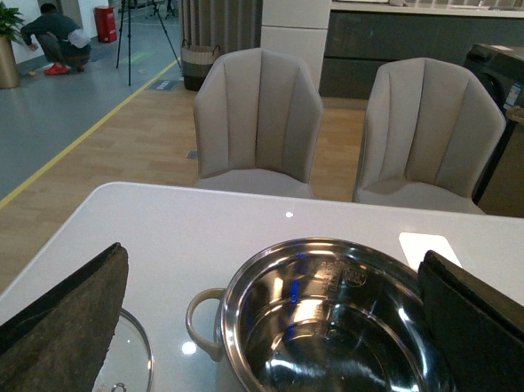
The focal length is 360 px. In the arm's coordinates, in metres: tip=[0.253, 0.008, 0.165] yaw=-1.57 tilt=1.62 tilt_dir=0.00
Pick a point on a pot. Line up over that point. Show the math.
Pot: at (311, 246)
Going straight down, the gripper lands: below the picture
Error right in the picture ~ 0.087 m
Error up in the picture ~ 0.270 m
Picture right, in the arm's axes = (cos(yaw), sin(yaw)) = (cos(-1.57), sin(-1.57)) = (0.001, -1.000)
Picture up, in the arm's axes = (-sin(yaw), cos(yaw)) = (1.000, 0.001)
Move = error right * picture right + error up * picture up = 0.087 * (0.001, -1.000) + 0.270 * (1.000, 0.001) = (0.270, -0.087) m
Goal = tip + move = (0.253, 0.008) + (0.270, -0.087) = (0.523, -0.079) m
Length of the move = sqrt(0.270**2 + (-0.087)**2) = 0.284 m
Lined up already (within 0.02 m)? 0.284 >= 0.02, so no
